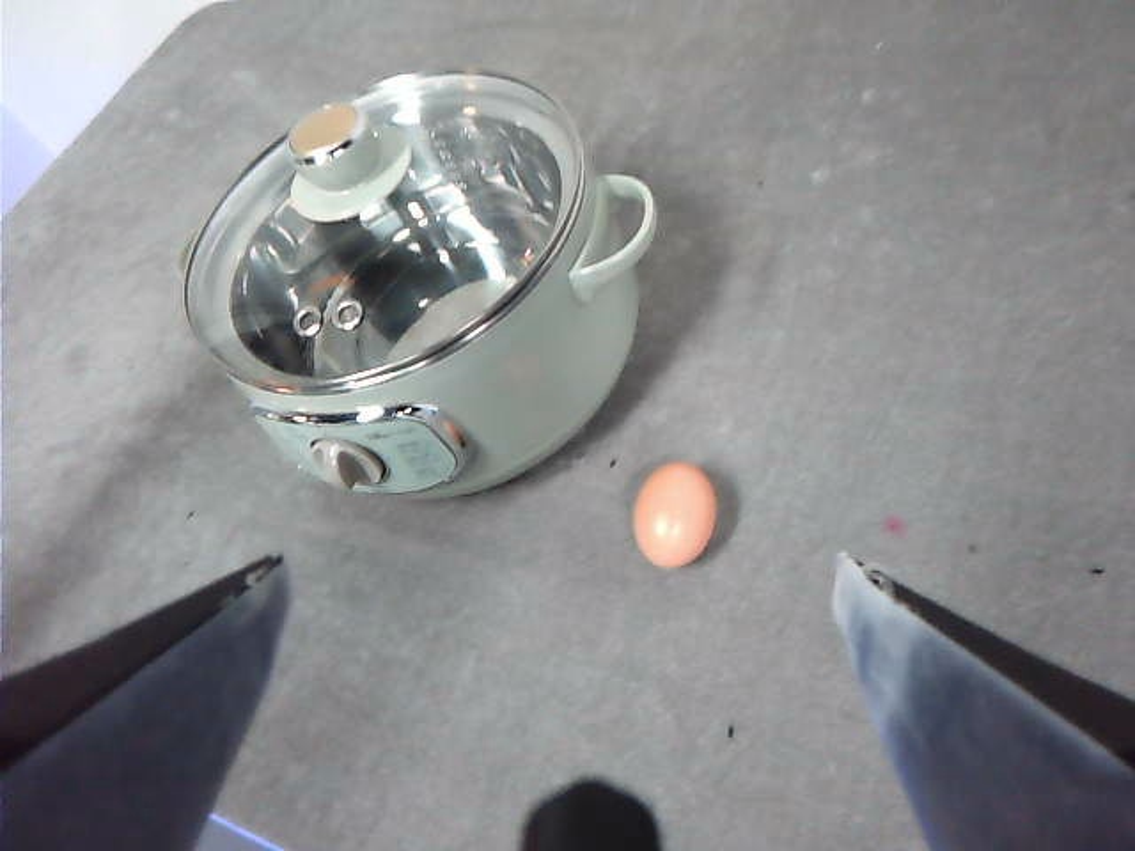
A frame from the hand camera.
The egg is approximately 0.044 m in width.
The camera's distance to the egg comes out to 0.405 m.
